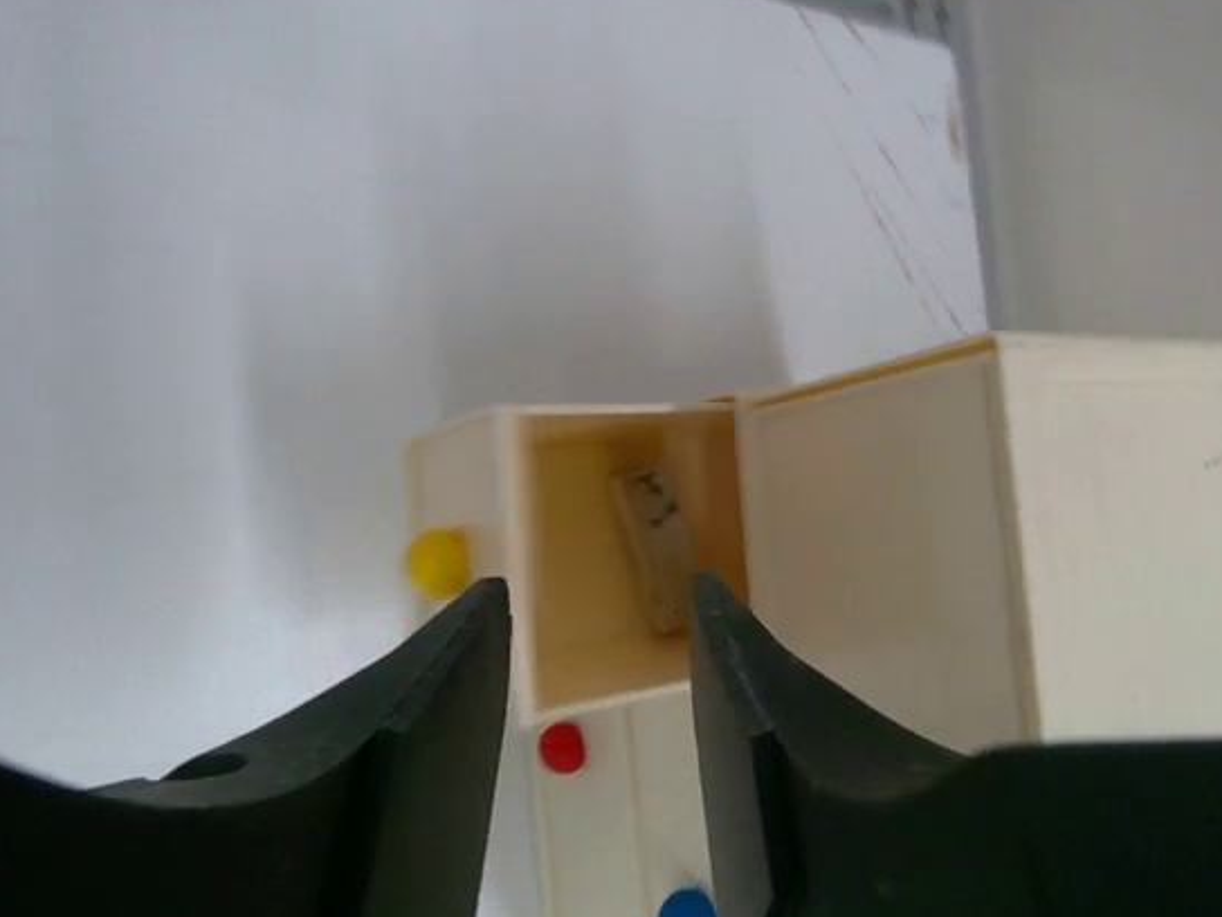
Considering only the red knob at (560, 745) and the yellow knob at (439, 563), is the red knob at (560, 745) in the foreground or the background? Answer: The background
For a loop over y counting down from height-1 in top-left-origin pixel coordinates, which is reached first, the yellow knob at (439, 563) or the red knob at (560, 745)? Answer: The red knob
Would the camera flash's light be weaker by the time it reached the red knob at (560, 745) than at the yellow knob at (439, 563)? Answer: Yes
